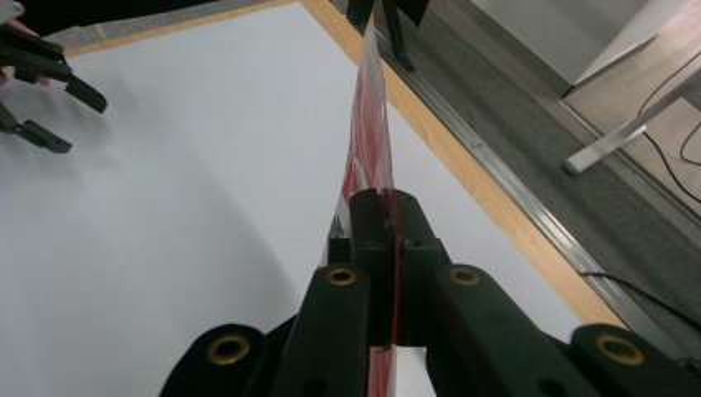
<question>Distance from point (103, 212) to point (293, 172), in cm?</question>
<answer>20.0cm</answer>
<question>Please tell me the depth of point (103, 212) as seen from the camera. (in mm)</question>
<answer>366mm</answer>
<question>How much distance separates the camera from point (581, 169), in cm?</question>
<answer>134.4cm</answer>
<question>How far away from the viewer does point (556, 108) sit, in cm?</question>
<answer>153.8cm</answer>
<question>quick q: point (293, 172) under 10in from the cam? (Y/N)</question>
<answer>N</answer>
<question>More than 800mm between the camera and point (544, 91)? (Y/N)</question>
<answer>Y</answer>
